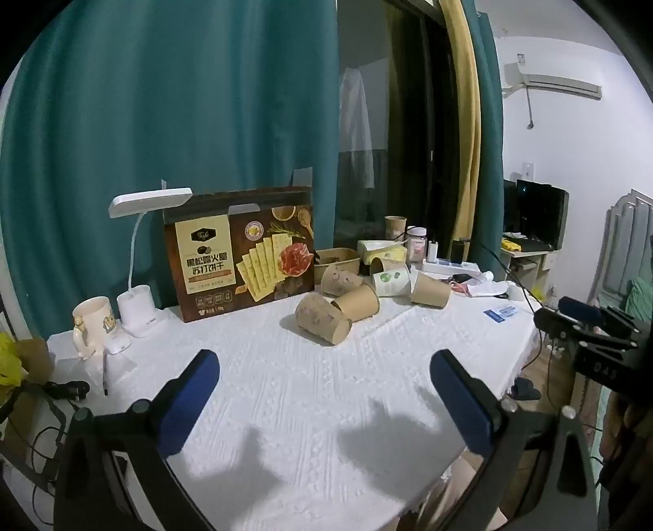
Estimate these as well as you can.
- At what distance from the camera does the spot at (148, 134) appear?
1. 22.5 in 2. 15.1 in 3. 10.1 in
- 2
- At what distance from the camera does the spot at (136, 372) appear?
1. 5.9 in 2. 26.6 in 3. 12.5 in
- 3
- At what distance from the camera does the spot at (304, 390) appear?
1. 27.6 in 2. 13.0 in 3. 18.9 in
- 2
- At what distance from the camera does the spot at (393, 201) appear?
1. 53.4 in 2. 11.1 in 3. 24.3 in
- 1
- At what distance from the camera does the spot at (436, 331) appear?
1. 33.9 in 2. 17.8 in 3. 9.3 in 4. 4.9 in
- 2
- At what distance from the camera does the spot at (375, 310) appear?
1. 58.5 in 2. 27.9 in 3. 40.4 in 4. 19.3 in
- 4
